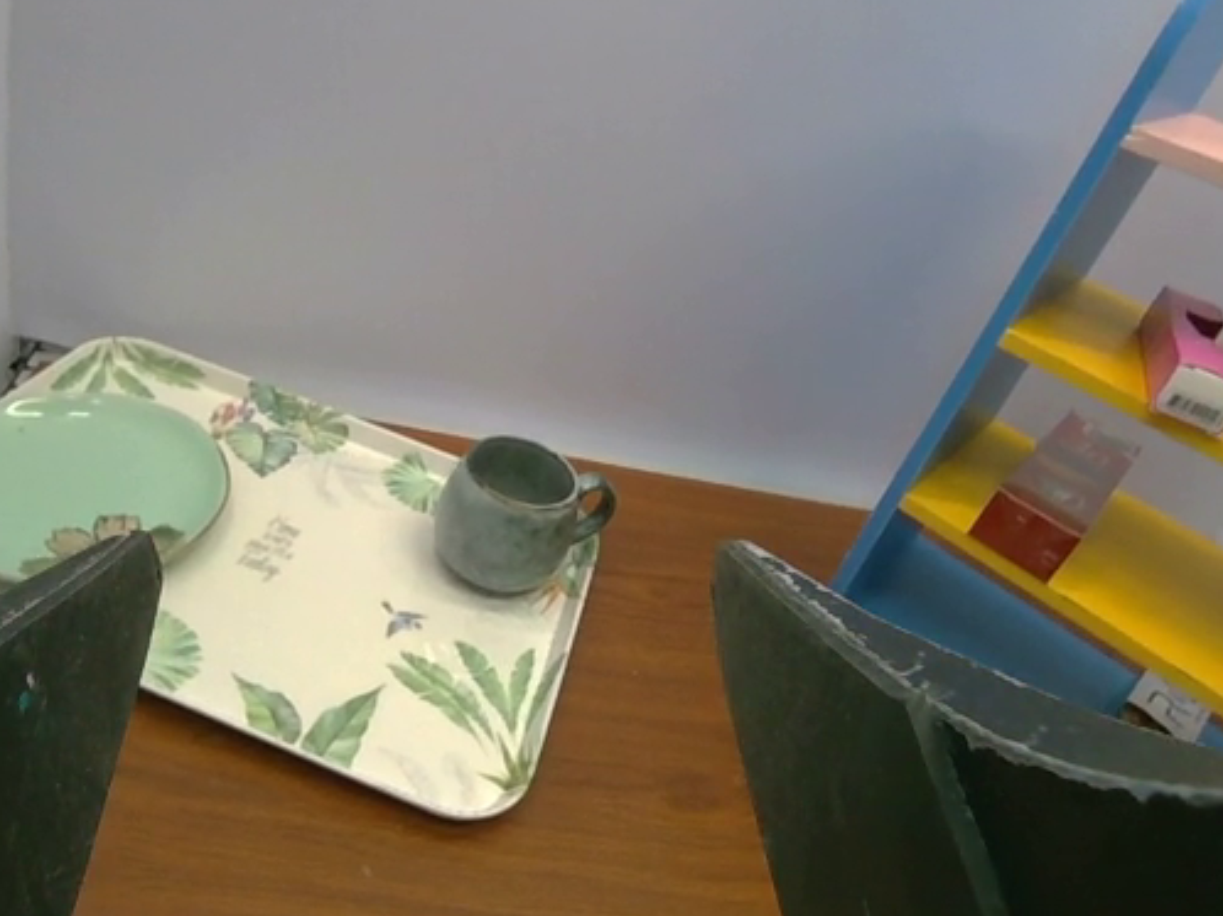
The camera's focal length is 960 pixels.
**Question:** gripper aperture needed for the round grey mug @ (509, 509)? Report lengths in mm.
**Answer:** The round grey mug @ (509, 509): about 93 millimeters.

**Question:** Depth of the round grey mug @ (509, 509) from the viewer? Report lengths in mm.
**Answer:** It's roughly 621 millimeters from the lens.

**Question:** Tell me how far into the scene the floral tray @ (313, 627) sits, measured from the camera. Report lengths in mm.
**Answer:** It's about 606 millimeters away.

